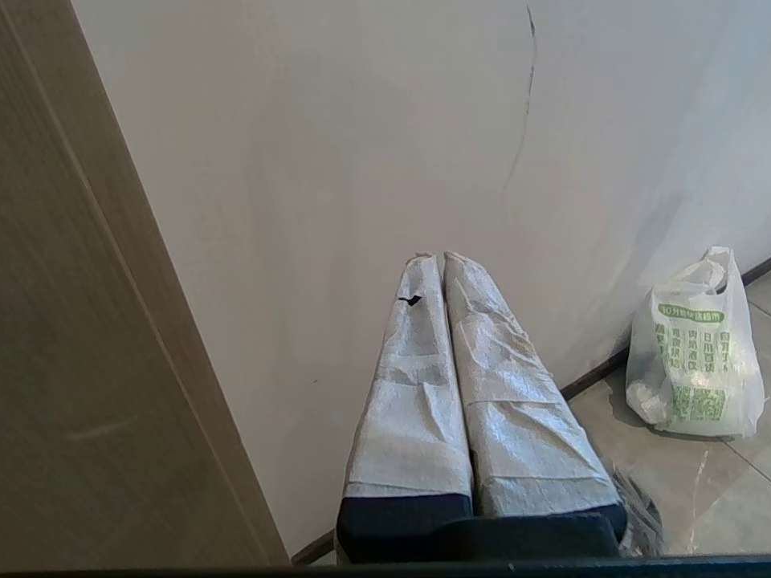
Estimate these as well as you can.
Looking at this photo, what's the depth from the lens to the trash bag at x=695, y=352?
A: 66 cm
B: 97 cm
B: 97 cm
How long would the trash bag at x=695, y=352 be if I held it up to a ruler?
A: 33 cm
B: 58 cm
A: 33 cm
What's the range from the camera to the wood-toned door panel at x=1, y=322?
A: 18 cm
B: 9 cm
A: 18 cm
